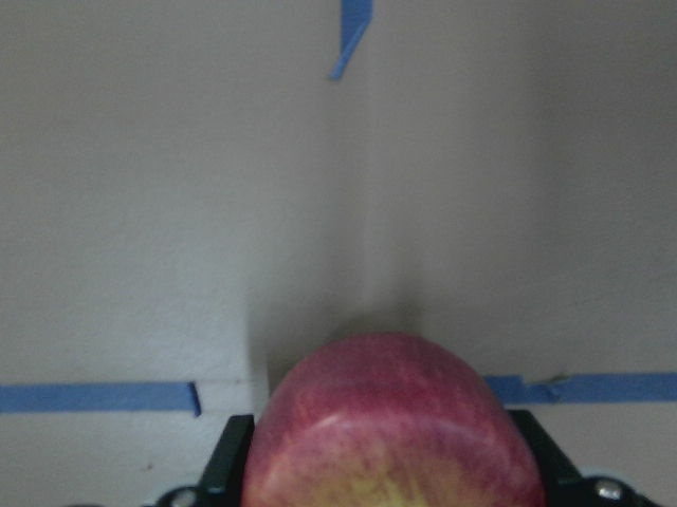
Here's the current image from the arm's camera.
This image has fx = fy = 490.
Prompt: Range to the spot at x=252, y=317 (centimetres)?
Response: Approximately 16cm

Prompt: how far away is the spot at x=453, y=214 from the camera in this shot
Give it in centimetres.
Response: Approximately 16cm

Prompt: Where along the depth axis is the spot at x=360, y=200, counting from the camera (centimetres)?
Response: Approximately 16cm

